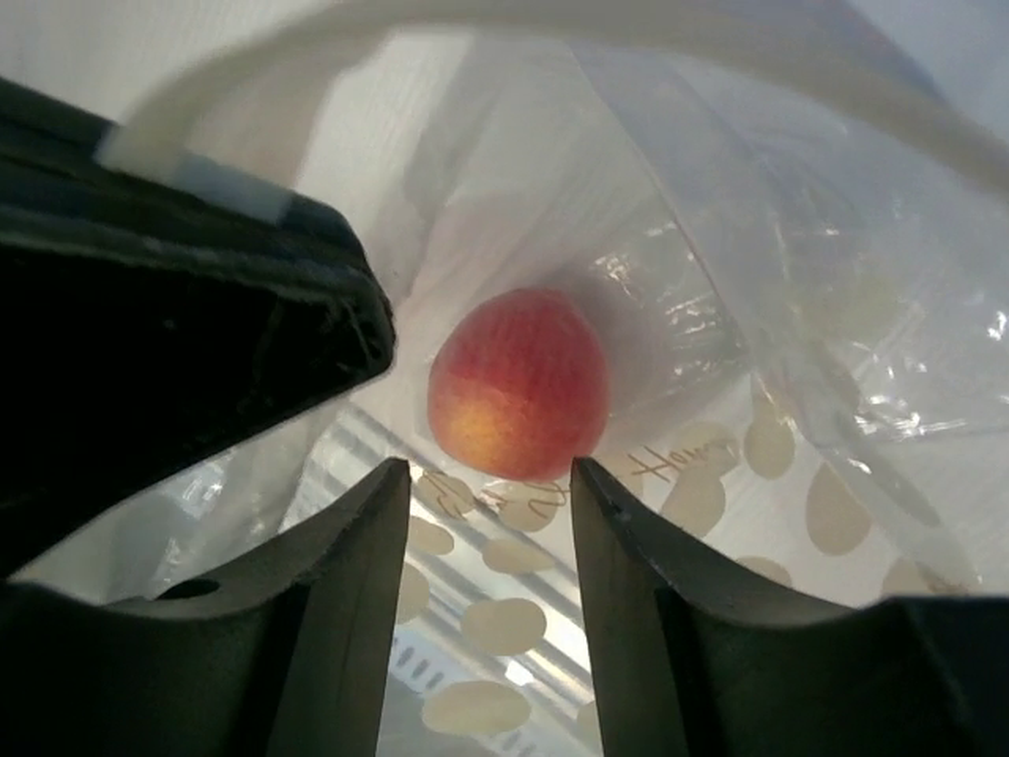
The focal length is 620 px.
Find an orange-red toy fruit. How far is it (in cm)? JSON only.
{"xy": [521, 377], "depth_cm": 21.3}
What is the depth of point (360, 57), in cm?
26.8
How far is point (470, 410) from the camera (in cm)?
21.6
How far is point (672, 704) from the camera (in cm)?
6.5
